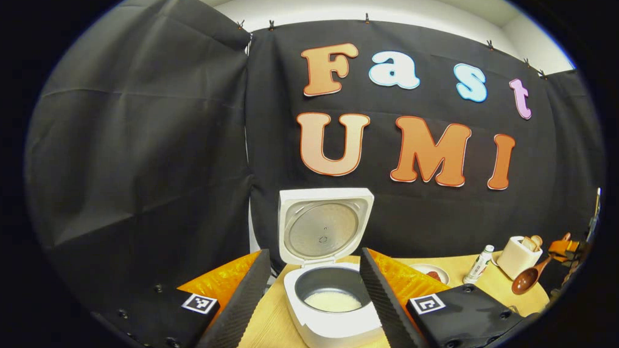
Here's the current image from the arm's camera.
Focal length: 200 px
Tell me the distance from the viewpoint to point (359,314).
The camera is 31.9 cm from point (359,314).
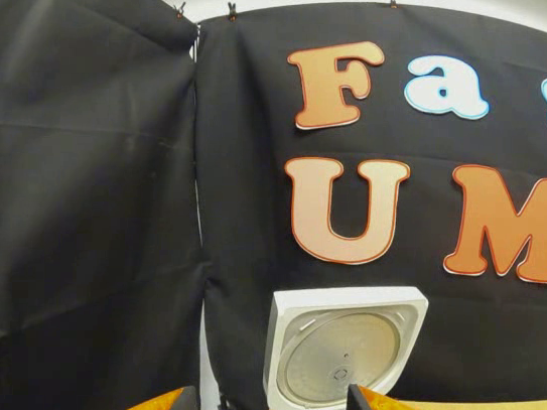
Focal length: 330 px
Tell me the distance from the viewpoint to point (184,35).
The camera is 105.7 cm from point (184,35).
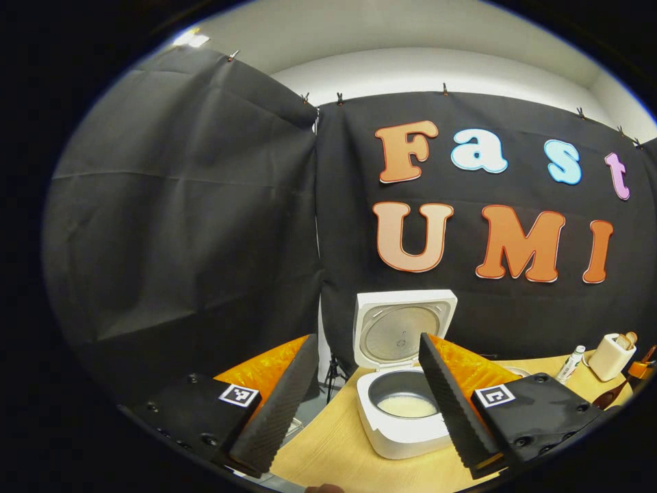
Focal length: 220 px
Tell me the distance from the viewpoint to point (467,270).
The camera is 69.4 cm from point (467,270).
